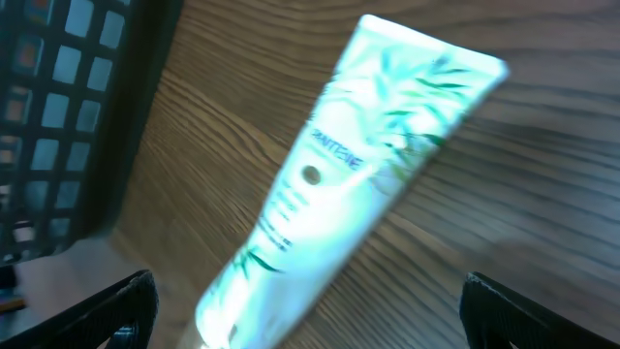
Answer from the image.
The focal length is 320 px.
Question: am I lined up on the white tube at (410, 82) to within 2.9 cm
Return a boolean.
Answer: False

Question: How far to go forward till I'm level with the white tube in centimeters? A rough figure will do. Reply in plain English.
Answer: 8 cm.

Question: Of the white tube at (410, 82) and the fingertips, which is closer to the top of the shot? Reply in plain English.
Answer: The white tube at (410, 82) is nearer the top of the shot than the fingertips.

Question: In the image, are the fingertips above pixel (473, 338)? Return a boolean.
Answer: True.

